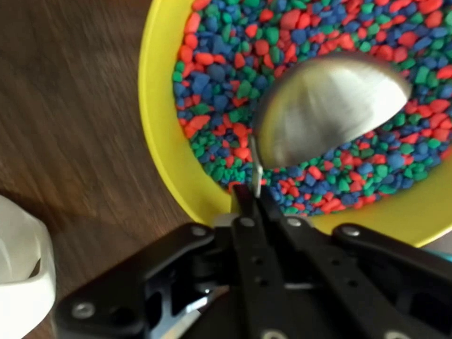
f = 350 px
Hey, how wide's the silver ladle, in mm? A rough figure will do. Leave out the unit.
35
